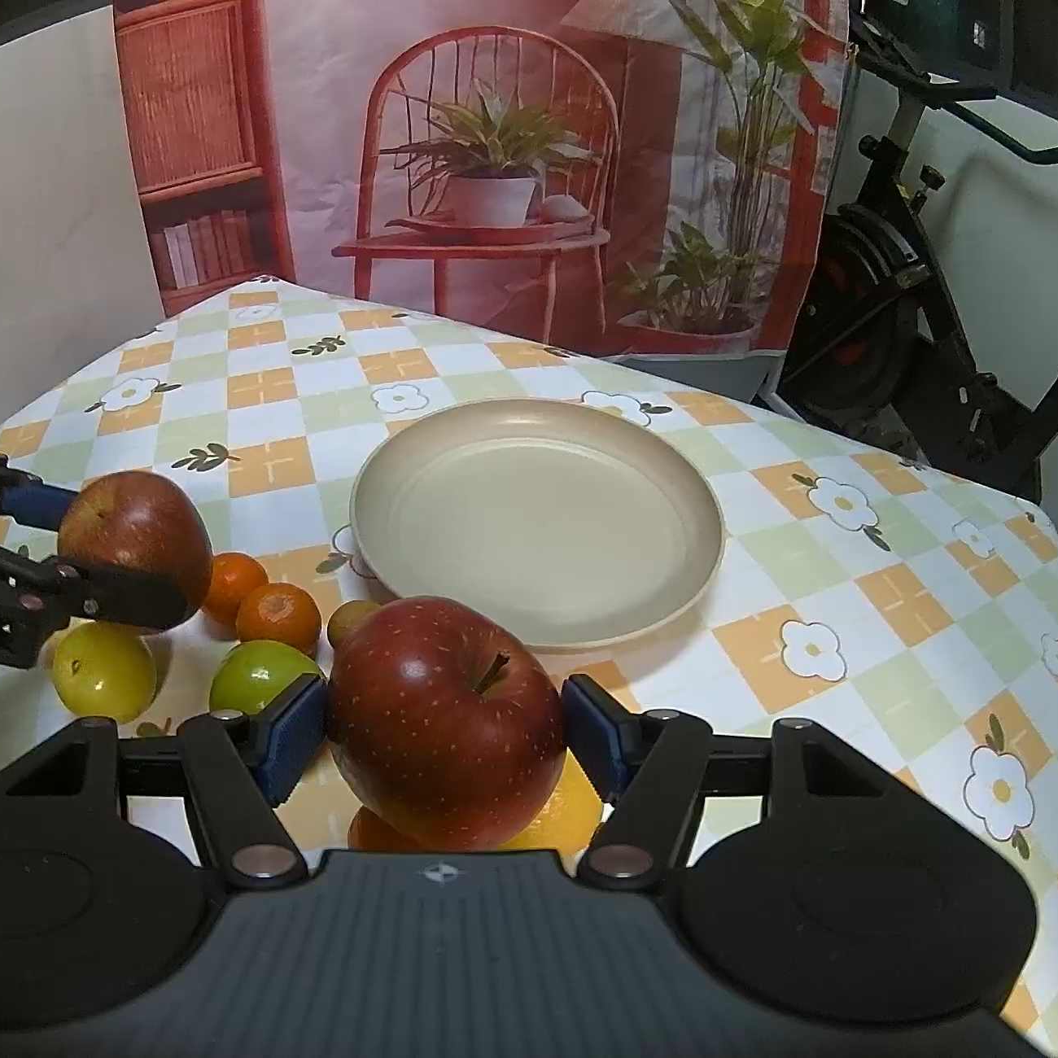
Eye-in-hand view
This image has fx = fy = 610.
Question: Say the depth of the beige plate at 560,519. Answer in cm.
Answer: 33.0 cm

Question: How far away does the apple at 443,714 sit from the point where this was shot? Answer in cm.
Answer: 11.7 cm

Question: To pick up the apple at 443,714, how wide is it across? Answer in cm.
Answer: 5.6 cm

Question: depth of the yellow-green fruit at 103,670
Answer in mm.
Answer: 222 mm

